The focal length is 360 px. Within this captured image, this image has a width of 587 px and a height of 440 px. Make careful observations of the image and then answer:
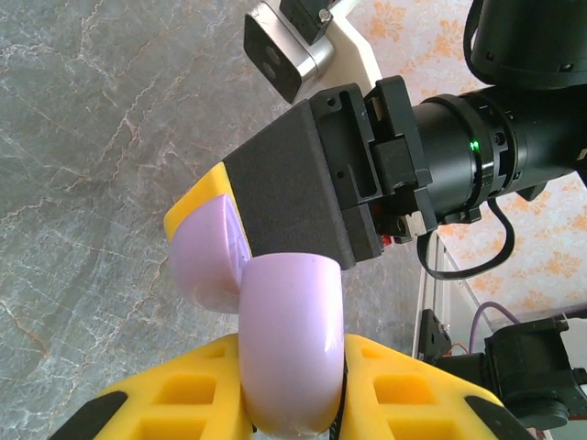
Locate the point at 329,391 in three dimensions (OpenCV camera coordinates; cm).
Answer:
(0.7, 3.0, 6.2)

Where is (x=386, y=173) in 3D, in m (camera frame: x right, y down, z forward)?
(0.035, -0.017, 0.129)

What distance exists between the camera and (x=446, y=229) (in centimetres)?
65.4

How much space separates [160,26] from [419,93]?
0.40m

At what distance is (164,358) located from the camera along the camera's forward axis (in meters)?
0.19

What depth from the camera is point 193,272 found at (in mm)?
86

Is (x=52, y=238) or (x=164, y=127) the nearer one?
(x=52, y=238)

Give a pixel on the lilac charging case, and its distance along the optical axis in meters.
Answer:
(292, 312), 0.061 meters

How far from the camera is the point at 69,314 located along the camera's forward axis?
16.4 centimetres

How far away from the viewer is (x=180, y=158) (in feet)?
0.82

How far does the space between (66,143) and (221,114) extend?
13.6 centimetres

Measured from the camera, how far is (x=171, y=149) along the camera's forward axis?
0.25m

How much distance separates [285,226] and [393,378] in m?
0.06

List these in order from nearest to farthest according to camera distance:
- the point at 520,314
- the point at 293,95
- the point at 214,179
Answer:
the point at 214,179 < the point at 293,95 < the point at 520,314

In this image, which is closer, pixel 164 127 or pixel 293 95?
pixel 293 95

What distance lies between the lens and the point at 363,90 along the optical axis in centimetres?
16.1

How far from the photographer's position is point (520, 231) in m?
0.61

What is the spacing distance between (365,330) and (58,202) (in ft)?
0.94
